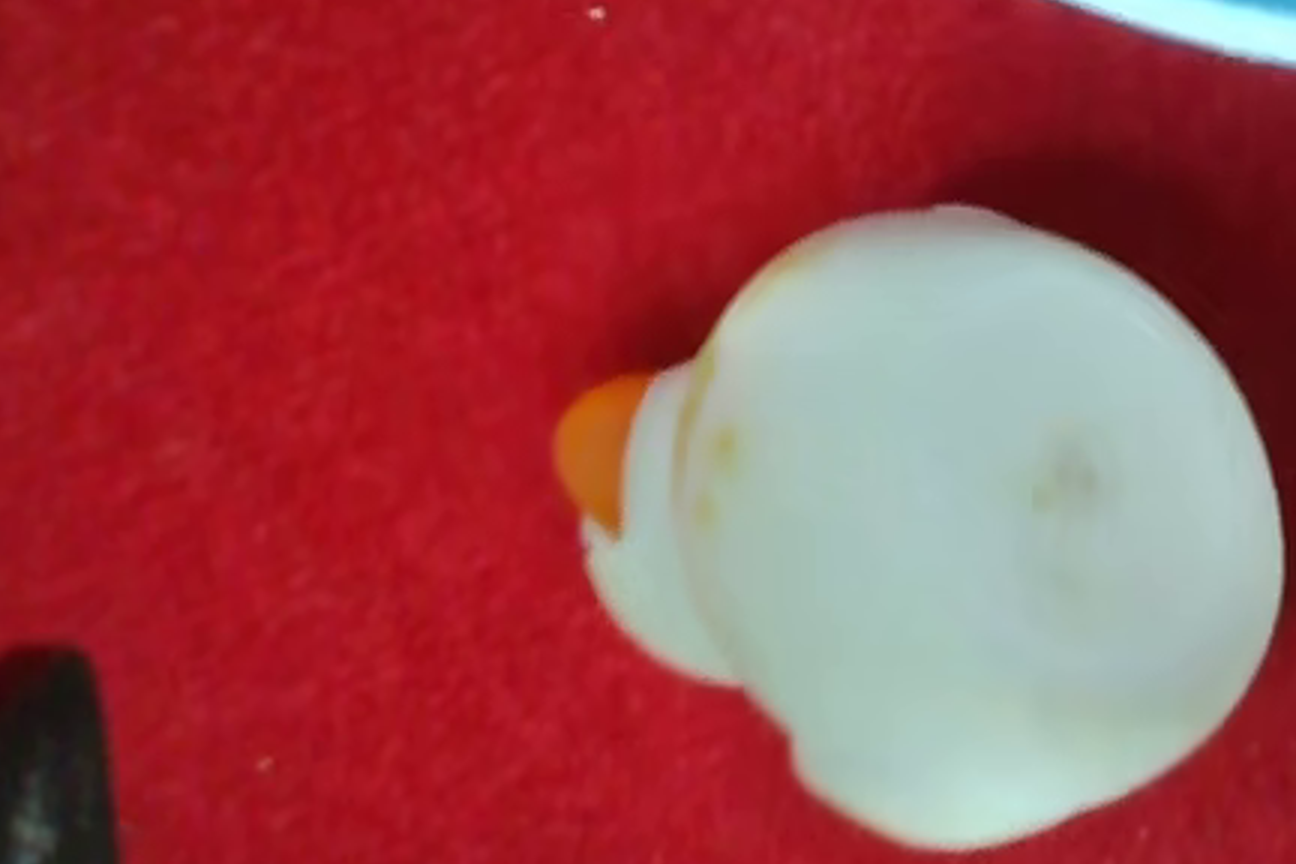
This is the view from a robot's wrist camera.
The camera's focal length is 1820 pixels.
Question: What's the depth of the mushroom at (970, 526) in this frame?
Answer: 11.9cm.

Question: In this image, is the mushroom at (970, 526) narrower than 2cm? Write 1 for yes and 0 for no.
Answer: 0

